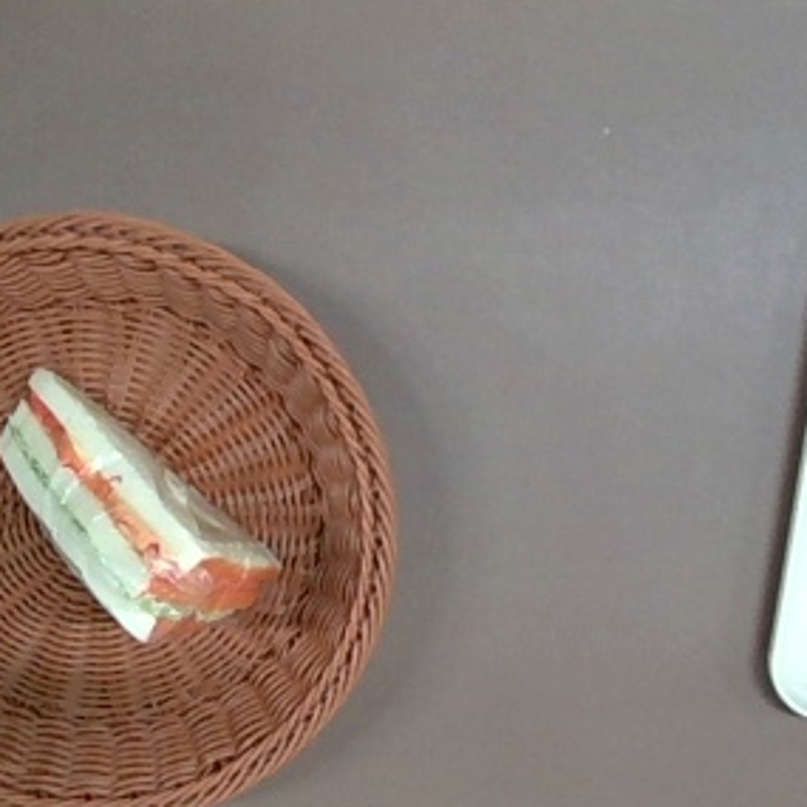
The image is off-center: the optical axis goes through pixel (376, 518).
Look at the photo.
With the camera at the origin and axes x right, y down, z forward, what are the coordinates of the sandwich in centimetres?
(-10.7, -0.2, 50.0)
